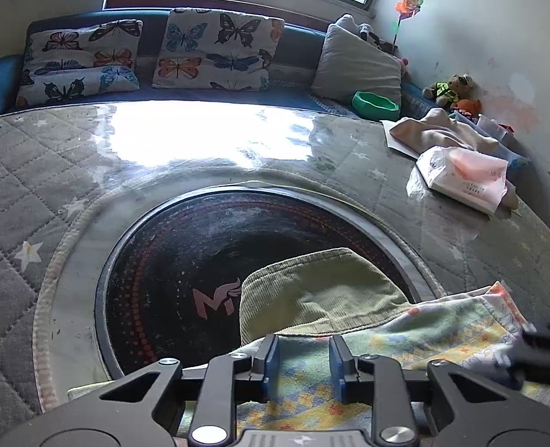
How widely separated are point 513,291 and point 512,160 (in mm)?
1406

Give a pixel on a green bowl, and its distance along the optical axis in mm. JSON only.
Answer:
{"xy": [374, 104], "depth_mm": 1707}

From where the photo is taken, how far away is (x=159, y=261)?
214 millimetres

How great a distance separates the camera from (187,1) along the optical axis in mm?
1620

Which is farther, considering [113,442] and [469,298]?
[469,298]

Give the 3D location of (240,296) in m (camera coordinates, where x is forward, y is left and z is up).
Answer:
(0.208, 0.023, -0.048)

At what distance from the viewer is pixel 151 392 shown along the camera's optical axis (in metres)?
0.071

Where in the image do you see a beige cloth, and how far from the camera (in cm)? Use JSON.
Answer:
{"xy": [436, 128], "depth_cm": 53.1}

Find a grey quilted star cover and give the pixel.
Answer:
(19, 203)

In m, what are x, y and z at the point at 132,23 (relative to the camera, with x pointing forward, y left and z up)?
(1.255, 0.713, 1.004)

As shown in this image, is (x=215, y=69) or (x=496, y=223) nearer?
(x=496, y=223)

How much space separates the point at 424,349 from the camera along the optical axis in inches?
7.10

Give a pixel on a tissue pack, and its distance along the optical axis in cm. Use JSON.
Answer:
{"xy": [467, 175], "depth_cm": 38.7}

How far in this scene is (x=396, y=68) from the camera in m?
1.870

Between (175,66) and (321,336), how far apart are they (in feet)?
5.243

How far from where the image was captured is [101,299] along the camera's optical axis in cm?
17.8

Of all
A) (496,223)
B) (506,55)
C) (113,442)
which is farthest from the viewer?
(506,55)

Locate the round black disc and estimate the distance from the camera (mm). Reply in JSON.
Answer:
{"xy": [179, 262], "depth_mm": 217}

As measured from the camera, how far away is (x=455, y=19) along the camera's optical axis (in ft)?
5.386

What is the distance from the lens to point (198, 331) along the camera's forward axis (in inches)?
7.12

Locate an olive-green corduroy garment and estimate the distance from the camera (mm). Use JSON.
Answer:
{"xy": [318, 288], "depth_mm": 210}

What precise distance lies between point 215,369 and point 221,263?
0.456 feet

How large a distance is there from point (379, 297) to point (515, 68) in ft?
6.502
